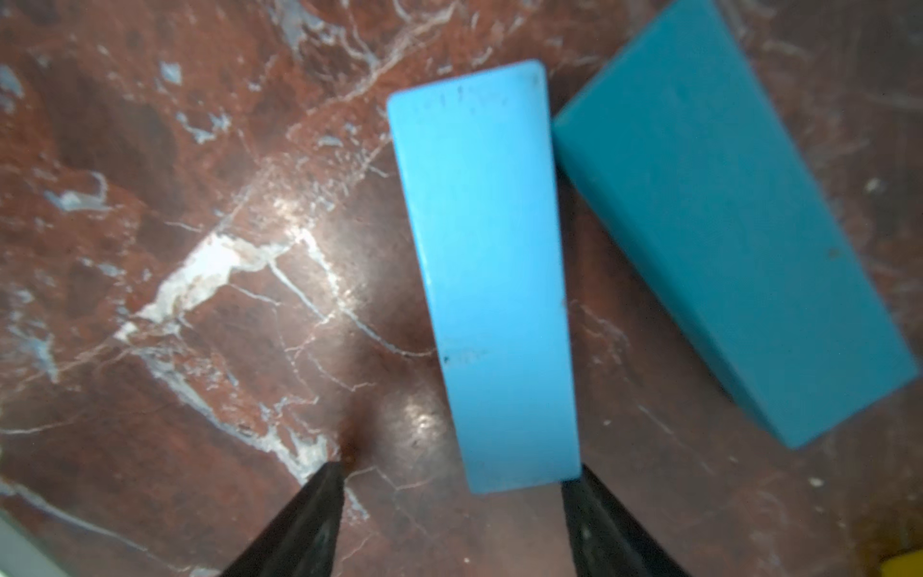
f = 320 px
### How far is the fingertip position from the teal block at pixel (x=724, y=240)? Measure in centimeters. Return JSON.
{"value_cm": 8.5}

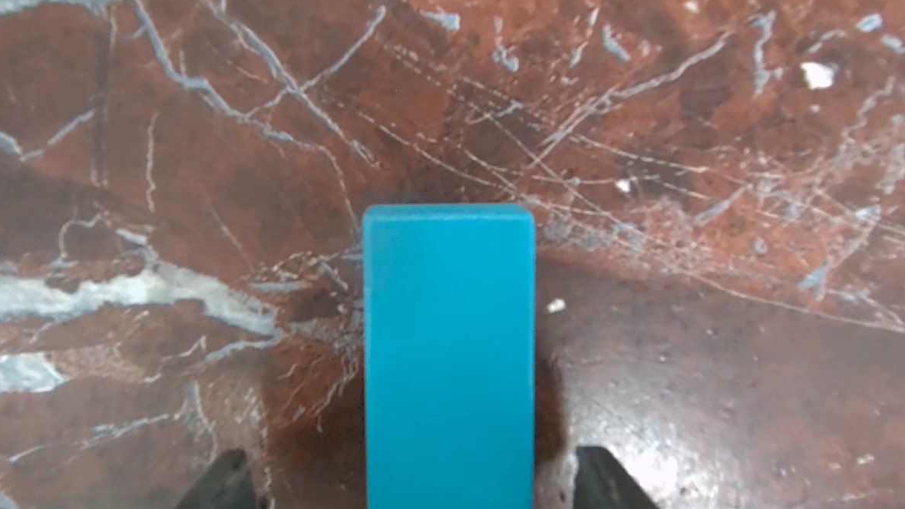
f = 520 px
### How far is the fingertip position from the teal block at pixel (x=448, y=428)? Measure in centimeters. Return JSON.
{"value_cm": 1.4}

